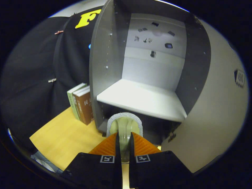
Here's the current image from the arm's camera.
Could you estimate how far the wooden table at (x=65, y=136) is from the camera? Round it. Around 38 centimeters.
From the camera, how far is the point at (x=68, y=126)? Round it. The camera is 46 centimeters from the point at (x=68, y=126).
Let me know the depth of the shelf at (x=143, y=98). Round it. About 36 centimeters from the camera.
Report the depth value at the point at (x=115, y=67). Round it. The point at (x=115, y=67) sits about 42 centimeters away.
